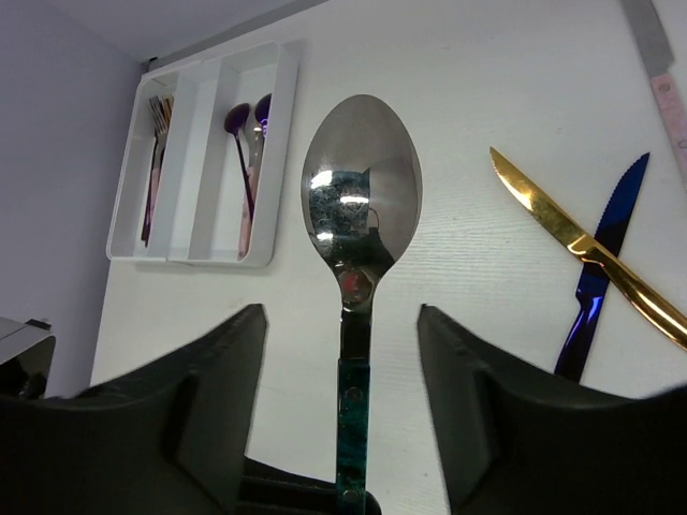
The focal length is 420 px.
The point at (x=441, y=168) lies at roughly 389 millimeters from the camera.
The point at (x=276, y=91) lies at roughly 474 millimeters from the camera.
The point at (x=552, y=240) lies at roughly 329 millimeters from the camera.
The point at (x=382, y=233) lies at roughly 141 millimeters from the camera.
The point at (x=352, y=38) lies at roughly 475 millimeters from the camera.
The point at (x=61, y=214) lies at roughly 628 millimeters from the camera.
